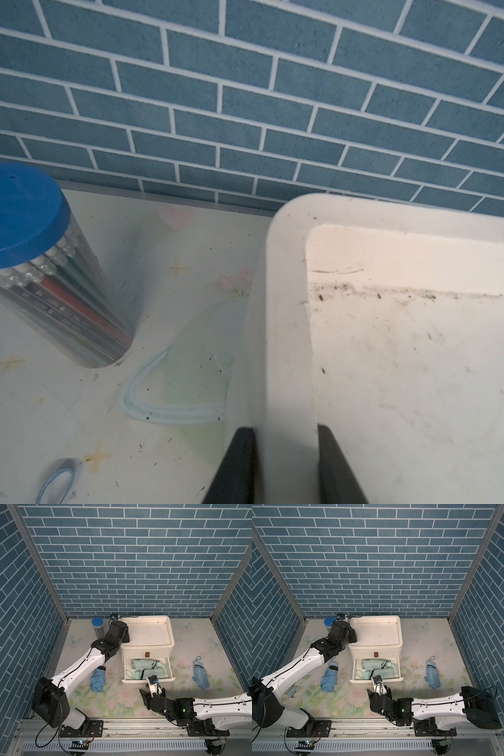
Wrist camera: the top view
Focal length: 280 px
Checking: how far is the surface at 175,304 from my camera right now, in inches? That's 14.9 in.
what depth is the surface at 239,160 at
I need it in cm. The surface at 239,160 sits about 43.5 cm away.
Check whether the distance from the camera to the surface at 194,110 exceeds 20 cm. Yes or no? yes
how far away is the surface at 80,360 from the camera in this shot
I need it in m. Estimated at 0.309 m.
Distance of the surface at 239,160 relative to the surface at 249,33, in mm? Roughly 150 mm.
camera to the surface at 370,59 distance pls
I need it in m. Approximately 0.318 m.
